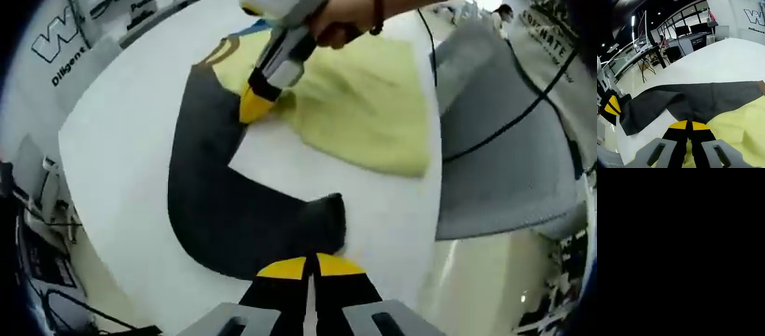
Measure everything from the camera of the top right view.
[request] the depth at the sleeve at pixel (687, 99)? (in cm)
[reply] 15.4 centimetres or so.
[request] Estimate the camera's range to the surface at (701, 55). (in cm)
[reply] The depth is 33.2 centimetres.
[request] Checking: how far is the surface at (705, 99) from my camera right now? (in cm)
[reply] The camera is 14.2 centimetres from the surface at (705, 99).
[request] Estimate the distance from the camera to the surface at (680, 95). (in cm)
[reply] Roughly 16.4 centimetres.
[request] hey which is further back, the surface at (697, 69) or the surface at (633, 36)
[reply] the surface at (633, 36)
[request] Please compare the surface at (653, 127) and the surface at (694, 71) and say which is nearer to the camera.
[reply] The surface at (653, 127) is closer to the camera.
